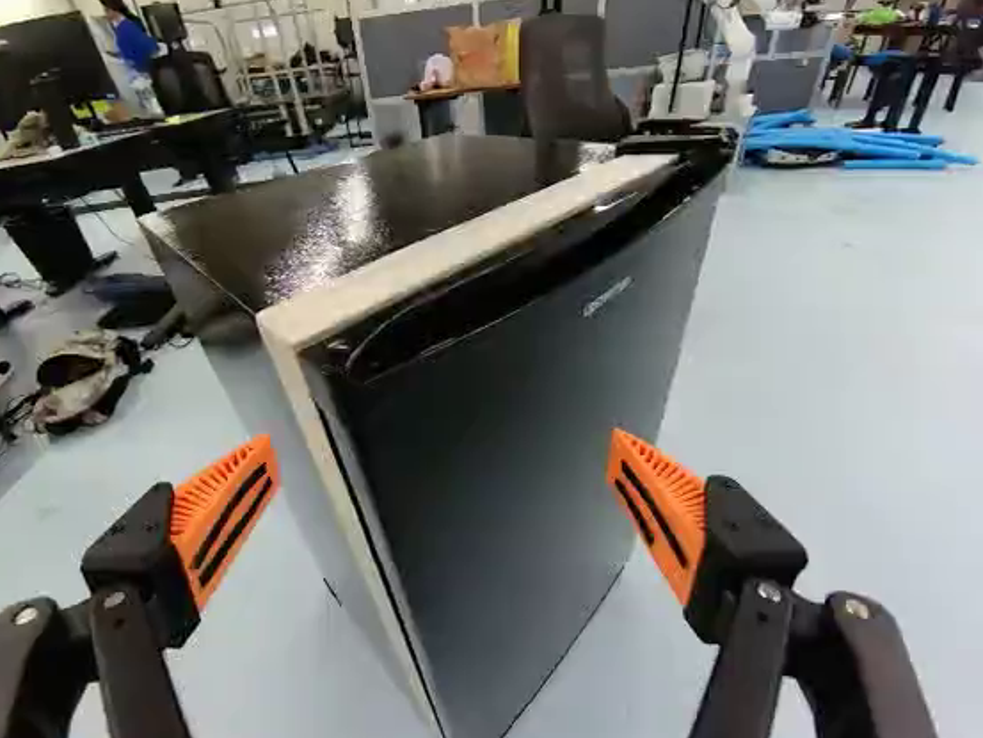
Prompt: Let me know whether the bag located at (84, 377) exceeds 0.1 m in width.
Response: yep

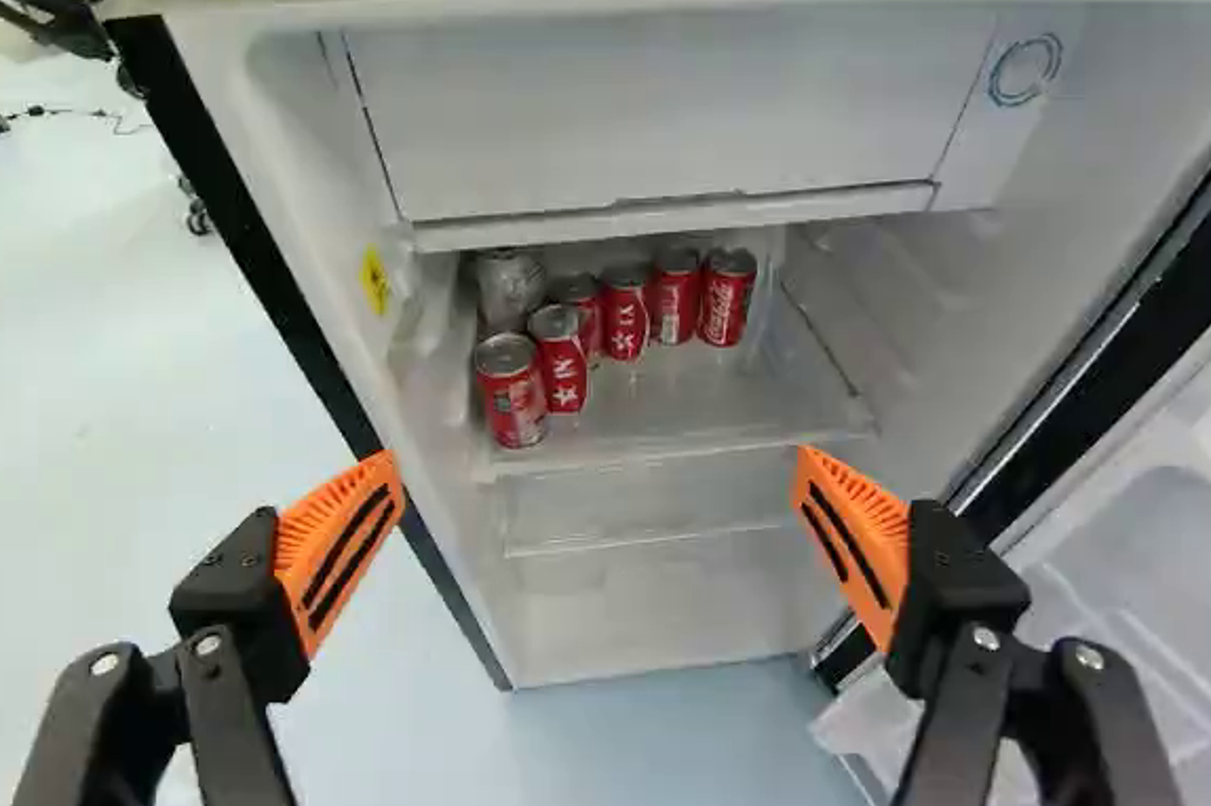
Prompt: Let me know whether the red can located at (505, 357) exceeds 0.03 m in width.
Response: yep

